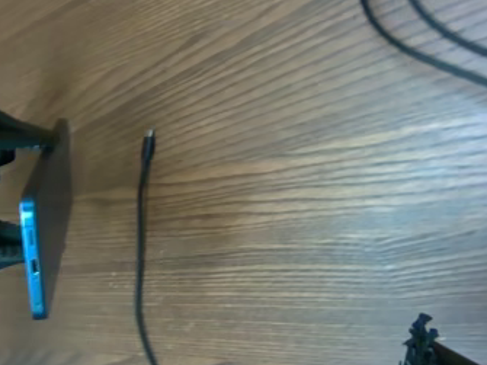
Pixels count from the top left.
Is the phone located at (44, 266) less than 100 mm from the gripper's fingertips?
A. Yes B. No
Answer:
B
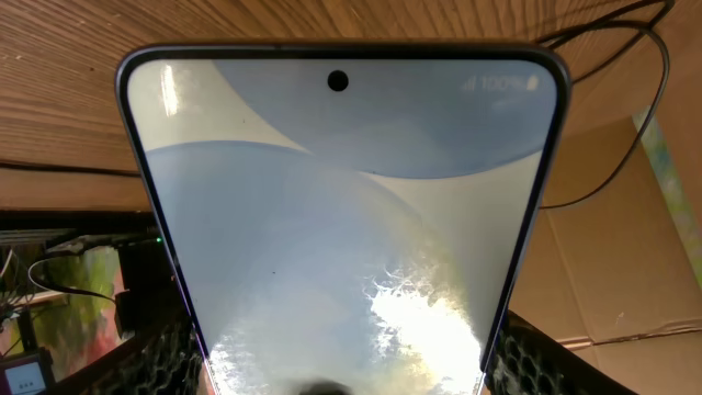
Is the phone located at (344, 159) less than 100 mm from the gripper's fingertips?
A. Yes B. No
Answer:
A
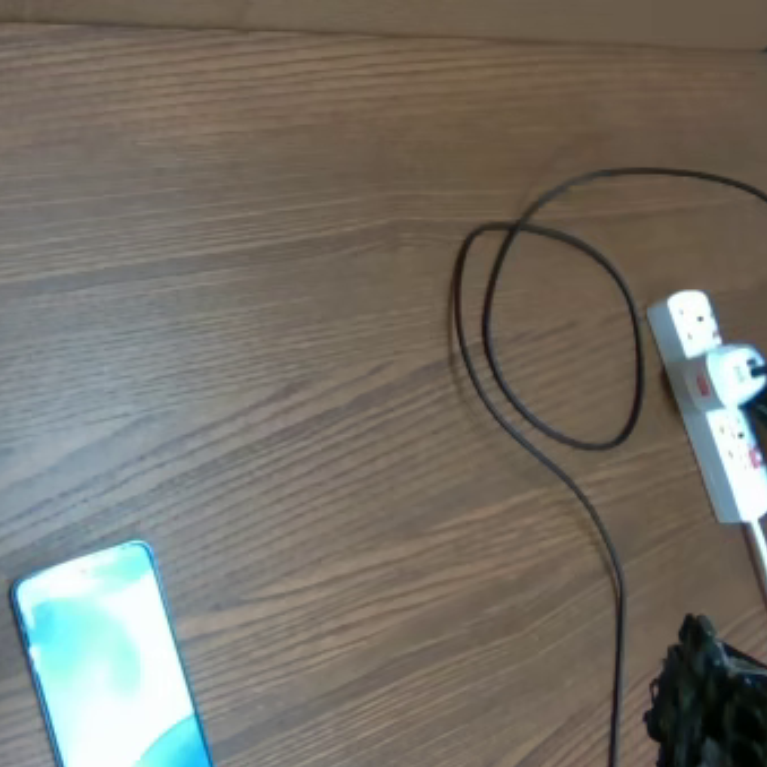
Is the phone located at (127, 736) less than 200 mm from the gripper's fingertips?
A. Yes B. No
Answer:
B
